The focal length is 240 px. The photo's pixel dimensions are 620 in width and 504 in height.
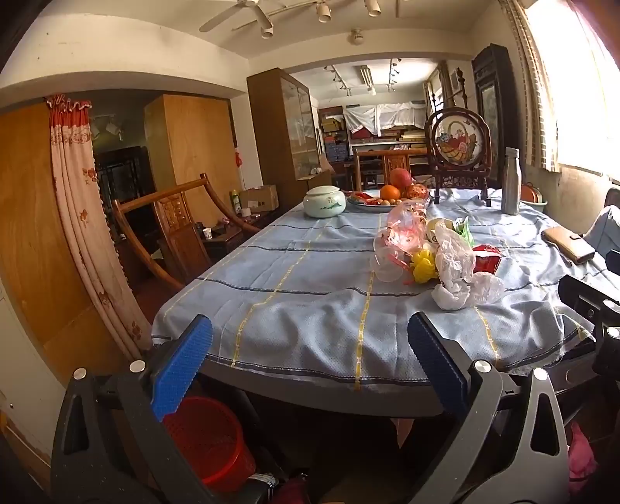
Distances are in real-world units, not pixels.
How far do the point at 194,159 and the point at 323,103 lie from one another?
4.05 meters

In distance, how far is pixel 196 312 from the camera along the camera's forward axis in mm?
327

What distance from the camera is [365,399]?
207 millimetres

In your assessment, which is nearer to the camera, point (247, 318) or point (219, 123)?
point (247, 318)

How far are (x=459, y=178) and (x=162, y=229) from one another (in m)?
1.16

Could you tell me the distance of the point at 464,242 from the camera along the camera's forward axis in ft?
0.90

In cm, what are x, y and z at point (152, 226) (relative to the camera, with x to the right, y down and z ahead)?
(-234.4, -32.2, 297.4)

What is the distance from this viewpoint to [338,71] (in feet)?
10.17

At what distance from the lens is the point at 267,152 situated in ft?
8.36

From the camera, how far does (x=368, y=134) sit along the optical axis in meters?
4.81

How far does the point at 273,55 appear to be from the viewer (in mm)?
2121

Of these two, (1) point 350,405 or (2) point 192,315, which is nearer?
(1) point 350,405

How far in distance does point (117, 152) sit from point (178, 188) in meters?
3.13

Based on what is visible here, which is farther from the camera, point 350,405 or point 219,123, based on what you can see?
point 219,123

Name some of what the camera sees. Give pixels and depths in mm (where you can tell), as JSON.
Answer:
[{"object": "red packet", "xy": [486, 264], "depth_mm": 275}, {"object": "crumpled white plastic bag", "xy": [461, 277], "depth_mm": 266}, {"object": "yellow wrapper", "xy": [424, 266], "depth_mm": 316}, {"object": "wooden chair", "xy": [171, 233], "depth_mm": 861}, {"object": "red mesh waste basket", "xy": [209, 438]}, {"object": "pink-printed clear bag", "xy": [403, 233]}]

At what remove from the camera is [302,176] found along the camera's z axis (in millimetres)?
2829

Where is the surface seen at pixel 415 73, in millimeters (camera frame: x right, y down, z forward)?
(1861, -3127, 3107)

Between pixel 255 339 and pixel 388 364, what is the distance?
15.5 centimetres
